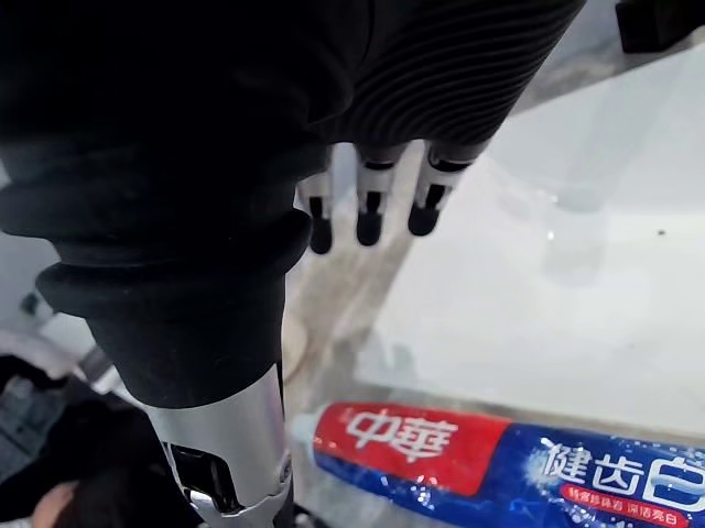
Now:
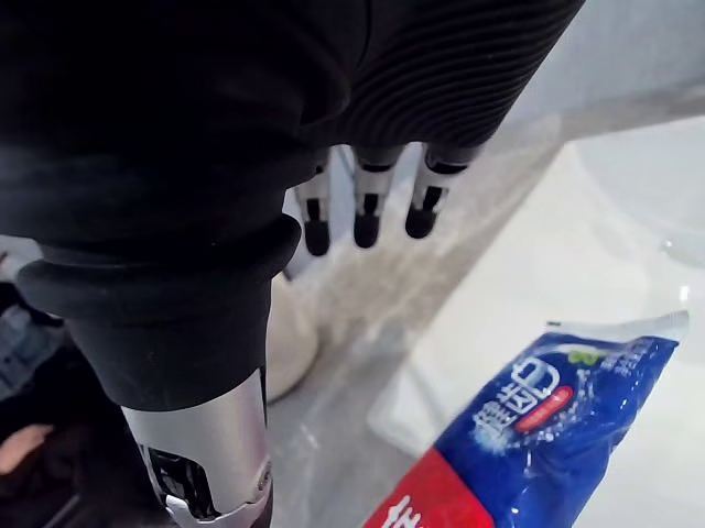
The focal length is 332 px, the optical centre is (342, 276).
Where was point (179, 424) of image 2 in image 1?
on the gripper
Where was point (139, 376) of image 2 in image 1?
on the gripper
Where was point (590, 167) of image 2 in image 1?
[499, 162]
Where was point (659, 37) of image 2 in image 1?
hidden
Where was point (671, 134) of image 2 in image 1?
[551, 128]
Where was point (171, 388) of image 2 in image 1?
on the gripper
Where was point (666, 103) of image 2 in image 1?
[550, 99]
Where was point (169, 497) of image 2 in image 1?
on the gripper
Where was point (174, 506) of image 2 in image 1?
on the gripper
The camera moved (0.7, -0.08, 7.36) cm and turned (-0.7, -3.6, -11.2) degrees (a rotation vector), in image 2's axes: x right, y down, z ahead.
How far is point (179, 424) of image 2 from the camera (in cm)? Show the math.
Match in image 1: it moves with the camera, so can't triangulate
Estimated depth ≈ 6.3 cm
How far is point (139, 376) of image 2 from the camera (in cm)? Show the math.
Match in image 1: it moves with the camera, so can't triangulate
Estimated depth ≈ 5.6 cm
